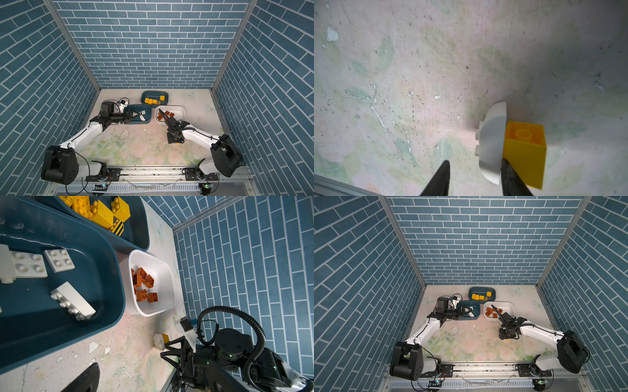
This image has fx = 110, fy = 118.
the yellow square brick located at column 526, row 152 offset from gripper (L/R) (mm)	39 to the right
